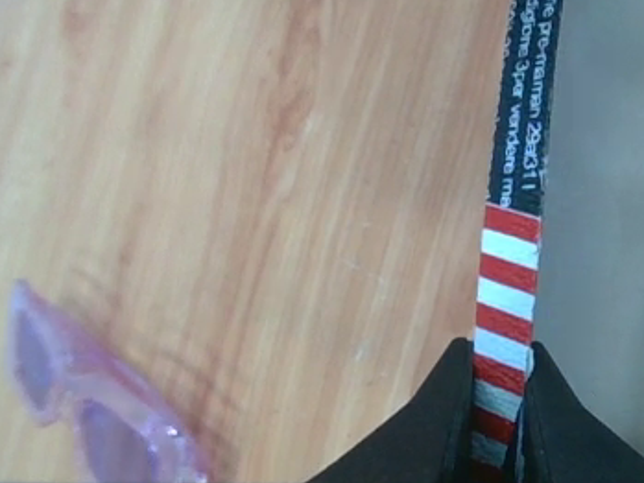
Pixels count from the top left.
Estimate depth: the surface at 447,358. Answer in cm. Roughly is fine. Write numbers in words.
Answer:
Thirteen centimetres
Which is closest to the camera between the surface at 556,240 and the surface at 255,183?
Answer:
The surface at 556,240
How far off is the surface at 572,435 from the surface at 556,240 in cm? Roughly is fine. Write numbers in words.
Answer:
Five centimetres
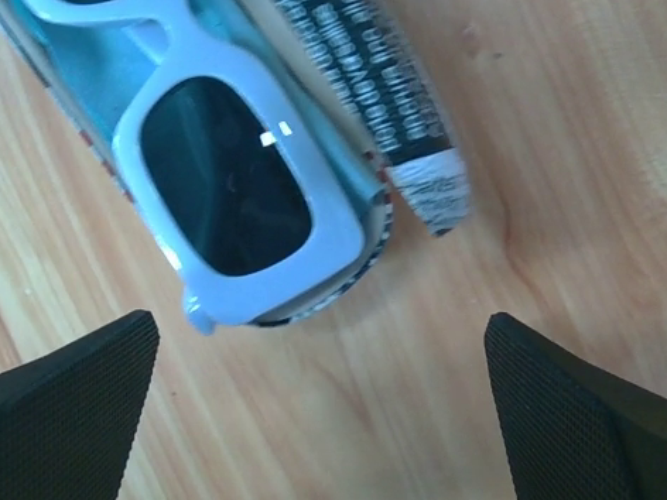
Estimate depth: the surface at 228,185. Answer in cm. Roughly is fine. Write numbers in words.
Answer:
Fifteen centimetres
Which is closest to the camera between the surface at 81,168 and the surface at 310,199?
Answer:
The surface at 310,199
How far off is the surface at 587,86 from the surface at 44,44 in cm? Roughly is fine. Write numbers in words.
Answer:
Fourteen centimetres
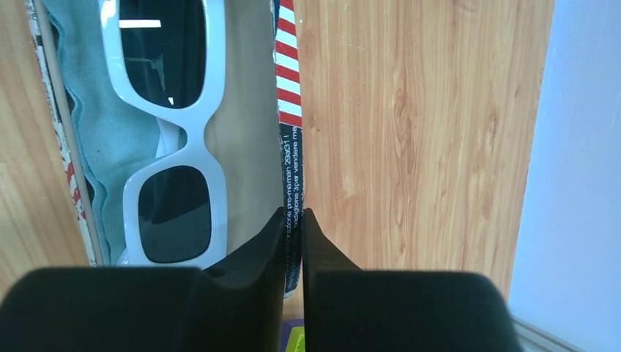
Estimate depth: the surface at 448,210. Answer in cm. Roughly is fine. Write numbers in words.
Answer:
Thirty-seven centimetres
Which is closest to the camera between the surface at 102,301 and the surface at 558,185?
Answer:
The surface at 102,301
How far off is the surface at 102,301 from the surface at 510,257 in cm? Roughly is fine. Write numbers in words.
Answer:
Sixty-six centimetres
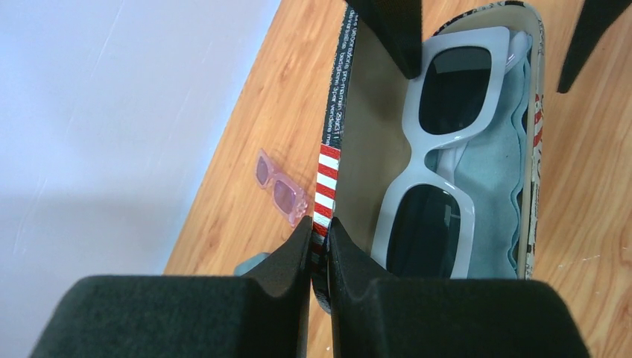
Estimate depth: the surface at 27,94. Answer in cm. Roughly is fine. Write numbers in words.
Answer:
Fifty centimetres
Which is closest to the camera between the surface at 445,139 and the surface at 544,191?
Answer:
The surface at 445,139
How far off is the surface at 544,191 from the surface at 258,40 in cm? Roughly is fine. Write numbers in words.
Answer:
Sixty-two centimetres
